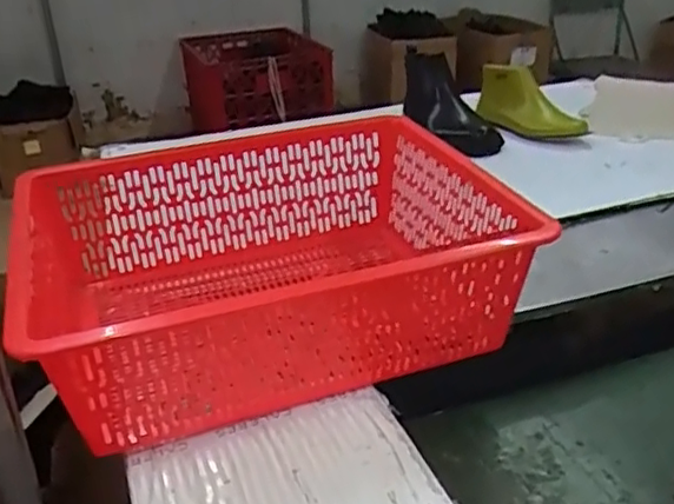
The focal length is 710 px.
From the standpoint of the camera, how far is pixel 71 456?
1003mm

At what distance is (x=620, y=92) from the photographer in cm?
146.4

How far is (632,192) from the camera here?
3.510 feet

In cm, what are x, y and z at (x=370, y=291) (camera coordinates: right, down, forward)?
(2.8, 3.3, 59.3)

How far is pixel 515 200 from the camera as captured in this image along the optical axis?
69.3 centimetres

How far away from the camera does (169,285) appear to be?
33.51 inches

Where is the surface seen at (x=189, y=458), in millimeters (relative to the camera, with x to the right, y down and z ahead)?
(-127, 178, 615)

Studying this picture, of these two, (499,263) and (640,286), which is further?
(640,286)

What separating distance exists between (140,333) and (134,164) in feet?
1.171

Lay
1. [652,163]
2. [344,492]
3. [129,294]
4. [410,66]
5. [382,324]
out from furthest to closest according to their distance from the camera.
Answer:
[410,66]
[652,163]
[129,294]
[382,324]
[344,492]

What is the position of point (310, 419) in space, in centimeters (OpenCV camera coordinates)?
(-2.4, 15.2, 64.7)

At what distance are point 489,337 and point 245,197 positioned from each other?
0.363m

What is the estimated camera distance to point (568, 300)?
0.837m

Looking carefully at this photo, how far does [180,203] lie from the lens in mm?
863

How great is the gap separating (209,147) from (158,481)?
415 millimetres

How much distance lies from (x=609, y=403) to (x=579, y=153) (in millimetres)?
597

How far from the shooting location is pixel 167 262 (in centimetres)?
87.9

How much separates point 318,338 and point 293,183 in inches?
13.37

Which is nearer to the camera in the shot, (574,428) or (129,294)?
(574,428)

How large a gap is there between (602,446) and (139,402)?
0.418 meters

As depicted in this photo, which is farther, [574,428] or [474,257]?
[574,428]

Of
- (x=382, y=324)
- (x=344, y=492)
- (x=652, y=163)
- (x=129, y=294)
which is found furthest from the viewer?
(x=652, y=163)

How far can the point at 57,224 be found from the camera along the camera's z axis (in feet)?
2.770
